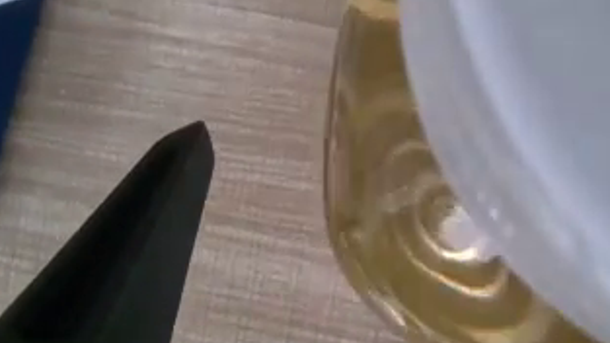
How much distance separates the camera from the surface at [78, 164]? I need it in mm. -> 220 millimeters
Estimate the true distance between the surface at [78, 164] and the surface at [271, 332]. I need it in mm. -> 84 millimeters
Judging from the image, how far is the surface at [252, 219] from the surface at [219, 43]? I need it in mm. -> 58 millimeters
